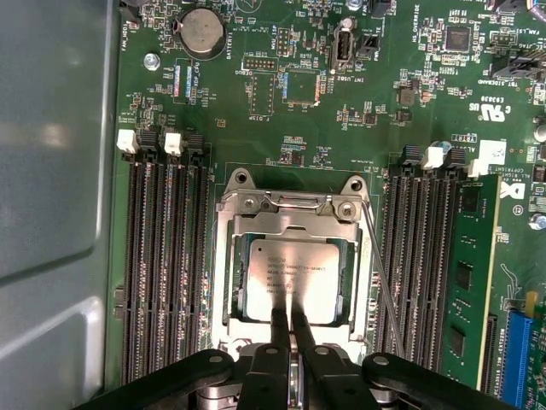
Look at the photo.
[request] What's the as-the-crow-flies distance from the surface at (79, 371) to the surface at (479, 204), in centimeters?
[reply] Roughly 20.1 cm.
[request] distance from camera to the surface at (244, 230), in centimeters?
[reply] Roughly 16.2 cm.
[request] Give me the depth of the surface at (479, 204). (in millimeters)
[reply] Roughly 147 mm.
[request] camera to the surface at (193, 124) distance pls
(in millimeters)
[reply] Roughly 167 mm.
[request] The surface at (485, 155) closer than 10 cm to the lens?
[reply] No.
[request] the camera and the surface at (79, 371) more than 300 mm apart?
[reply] No.
